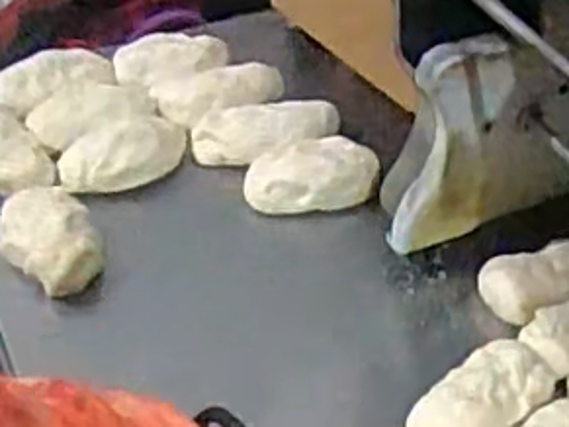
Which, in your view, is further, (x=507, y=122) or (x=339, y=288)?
(x=339, y=288)

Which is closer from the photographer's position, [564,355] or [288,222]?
[564,355]

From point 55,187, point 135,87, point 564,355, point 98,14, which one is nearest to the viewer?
point 564,355

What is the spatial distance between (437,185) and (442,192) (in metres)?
0.012

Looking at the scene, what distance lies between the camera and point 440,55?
68.5cm

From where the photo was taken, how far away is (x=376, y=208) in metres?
0.835

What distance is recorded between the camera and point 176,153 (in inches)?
35.54

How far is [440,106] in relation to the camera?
72.2 centimetres

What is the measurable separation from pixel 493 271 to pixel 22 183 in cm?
35.0

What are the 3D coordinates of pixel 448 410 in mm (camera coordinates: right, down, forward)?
(102, 121, 683)

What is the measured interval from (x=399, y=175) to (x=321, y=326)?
0.127 meters

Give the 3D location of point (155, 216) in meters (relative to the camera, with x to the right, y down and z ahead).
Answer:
(-0.101, 0.002, 0.867)

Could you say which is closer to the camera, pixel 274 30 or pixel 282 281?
pixel 282 281

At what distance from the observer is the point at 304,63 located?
94.7 centimetres

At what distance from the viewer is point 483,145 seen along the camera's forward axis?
758 millimetres

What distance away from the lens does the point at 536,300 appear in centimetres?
76.1

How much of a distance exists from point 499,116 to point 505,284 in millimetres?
120

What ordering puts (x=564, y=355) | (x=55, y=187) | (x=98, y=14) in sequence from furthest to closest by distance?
(x=98, y=14) → (x=55, y=187) → (x=564, y=355)

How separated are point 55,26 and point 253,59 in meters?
0.535

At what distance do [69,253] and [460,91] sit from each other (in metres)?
0.281

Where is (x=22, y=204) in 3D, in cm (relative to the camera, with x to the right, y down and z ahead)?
(-18.7, -0.6, 79.2)

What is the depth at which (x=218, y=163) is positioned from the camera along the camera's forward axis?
884 mm

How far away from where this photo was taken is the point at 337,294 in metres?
0.822
